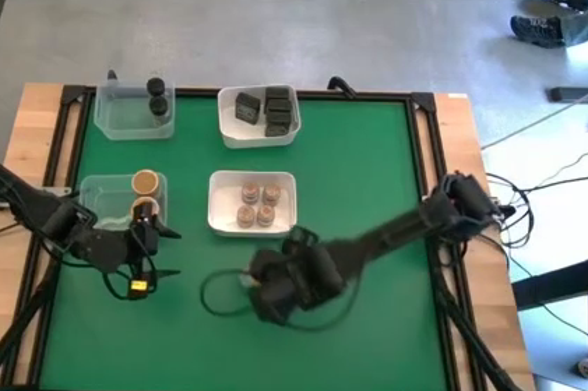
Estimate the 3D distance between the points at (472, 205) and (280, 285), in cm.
31.6
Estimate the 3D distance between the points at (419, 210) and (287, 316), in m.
0.307
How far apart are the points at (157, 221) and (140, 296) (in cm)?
14.2
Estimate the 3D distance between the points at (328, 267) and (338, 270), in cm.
1.4
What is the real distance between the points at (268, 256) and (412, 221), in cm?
25.4
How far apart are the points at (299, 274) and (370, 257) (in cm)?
11.1
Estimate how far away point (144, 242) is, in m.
0.767
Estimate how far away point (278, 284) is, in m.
0.690
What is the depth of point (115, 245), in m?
0.714
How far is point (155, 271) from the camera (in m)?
0.817
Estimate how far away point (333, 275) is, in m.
0.637
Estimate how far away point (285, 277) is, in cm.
70.1
